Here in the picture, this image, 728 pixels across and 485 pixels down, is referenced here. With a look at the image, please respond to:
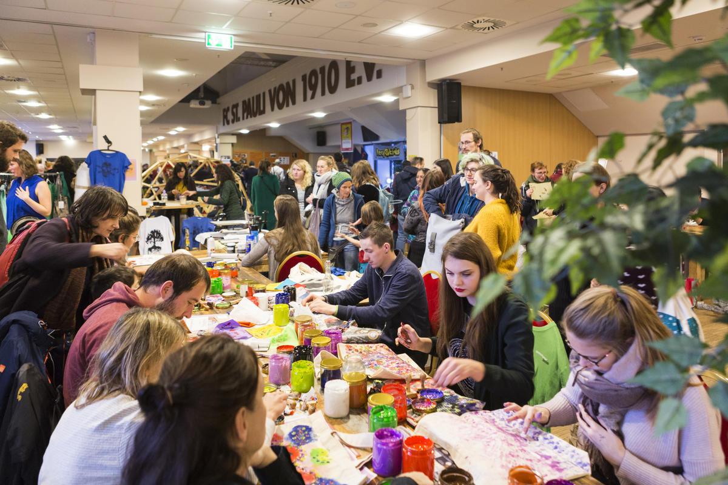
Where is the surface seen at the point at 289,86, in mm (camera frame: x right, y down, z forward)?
(-1779, -3740, 12227)

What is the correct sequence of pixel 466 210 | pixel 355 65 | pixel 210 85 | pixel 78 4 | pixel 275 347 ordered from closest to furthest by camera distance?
pixel 275 347, pixel 466 210, pixel 78 4, pixel 355 65, pixel 210 85

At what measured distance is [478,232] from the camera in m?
3.46

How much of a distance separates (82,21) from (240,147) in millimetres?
13182

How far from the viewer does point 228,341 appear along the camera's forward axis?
114cm

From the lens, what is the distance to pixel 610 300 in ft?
5.00

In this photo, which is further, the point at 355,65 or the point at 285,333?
the point at 355,65

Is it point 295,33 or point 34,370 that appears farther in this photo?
point 295,33

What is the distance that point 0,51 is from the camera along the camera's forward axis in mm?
7121

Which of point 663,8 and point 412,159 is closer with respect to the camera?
point 663,8

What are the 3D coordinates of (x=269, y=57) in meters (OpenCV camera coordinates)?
(-2.34, -4.56, 12.60)

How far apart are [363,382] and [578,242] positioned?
143 centimetres

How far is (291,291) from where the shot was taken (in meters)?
3.23

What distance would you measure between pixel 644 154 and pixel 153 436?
1001 mm

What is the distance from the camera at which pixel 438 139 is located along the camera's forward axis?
8.41m

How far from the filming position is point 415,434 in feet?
5.22

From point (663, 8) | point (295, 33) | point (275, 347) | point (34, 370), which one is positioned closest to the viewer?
point (663, 8)

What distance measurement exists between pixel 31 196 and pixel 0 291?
2.59m

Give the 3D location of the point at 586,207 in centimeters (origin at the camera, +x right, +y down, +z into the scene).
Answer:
(24, -4, 55)

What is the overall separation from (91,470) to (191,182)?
29.4 ft

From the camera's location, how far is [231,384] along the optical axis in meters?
1.07

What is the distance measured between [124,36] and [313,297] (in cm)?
508

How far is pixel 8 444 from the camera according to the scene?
1.64 m
